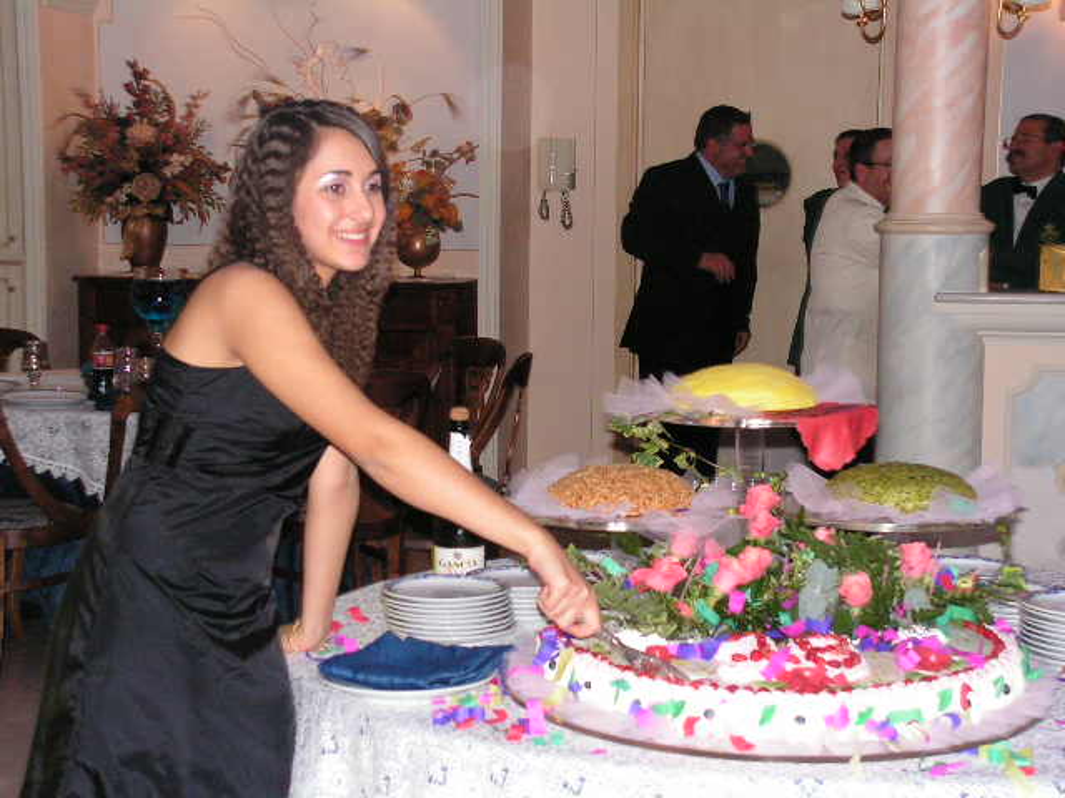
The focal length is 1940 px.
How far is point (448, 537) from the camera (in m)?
3.19
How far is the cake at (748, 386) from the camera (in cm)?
297.0
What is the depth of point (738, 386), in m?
2.94
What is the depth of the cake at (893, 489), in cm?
295.0
